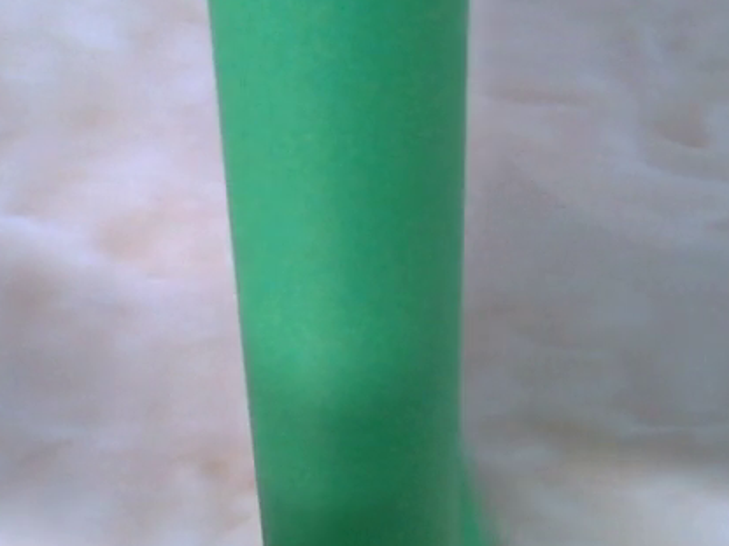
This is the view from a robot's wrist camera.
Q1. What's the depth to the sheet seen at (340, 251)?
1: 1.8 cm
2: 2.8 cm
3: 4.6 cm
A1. 3

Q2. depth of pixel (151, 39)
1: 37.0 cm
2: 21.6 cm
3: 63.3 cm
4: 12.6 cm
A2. 2

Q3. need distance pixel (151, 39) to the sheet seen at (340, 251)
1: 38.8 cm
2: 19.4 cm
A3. 2

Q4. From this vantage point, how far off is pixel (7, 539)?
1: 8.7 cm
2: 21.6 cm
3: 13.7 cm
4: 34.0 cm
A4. 2

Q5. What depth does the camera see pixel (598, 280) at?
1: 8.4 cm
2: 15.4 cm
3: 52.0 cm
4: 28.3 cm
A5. 2

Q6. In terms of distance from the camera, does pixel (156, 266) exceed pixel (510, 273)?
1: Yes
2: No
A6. 1

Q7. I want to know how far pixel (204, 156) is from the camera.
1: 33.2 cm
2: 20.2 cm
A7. 2

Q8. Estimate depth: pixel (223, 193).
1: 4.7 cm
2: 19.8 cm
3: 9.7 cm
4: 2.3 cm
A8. 2

